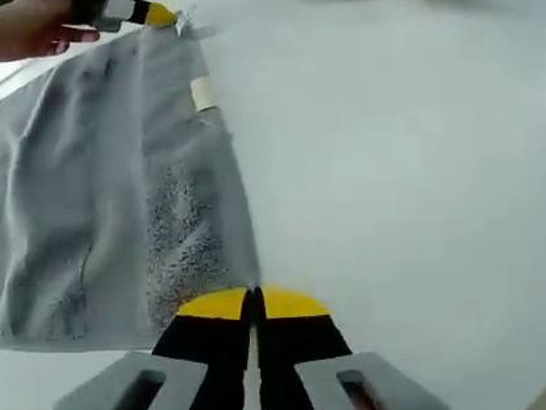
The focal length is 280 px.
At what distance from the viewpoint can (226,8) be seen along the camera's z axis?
0.866 ft

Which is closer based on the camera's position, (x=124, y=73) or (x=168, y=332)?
(x=168, y=332)

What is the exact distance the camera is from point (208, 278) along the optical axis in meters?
0.134

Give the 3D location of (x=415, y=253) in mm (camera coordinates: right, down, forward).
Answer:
(75, 27, 132)

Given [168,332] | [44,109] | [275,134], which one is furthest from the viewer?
[44,109]

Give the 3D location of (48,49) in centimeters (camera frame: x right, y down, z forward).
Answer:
(-21.5, -14.2, 17.1)

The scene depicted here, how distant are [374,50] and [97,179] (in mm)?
246

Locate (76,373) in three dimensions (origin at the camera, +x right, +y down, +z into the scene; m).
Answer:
(-0.106, 0.103, 0.108)

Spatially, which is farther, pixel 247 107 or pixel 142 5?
pixel 142 5

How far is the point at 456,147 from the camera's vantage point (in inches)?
6.20

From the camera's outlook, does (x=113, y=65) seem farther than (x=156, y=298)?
Yes

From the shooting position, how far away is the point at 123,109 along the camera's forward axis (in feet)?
0.642

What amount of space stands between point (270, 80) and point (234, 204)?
0.345 feet

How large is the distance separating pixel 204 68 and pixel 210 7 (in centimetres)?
13.8

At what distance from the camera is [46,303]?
4.91 inches

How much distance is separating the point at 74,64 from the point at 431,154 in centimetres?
38.5

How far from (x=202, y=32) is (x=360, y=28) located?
0.161 metres

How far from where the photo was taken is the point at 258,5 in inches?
10.23

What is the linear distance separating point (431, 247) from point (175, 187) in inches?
5.89

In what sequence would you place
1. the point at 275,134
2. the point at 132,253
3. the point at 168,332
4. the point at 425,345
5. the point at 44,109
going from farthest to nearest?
1. the point at 44,109
2. the point at 275,134
3. the point at 132,253
4. the point at 425,345
5. the point at 168,332

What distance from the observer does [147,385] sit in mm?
56

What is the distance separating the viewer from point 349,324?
120mm

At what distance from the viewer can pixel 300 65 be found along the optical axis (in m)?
0.201
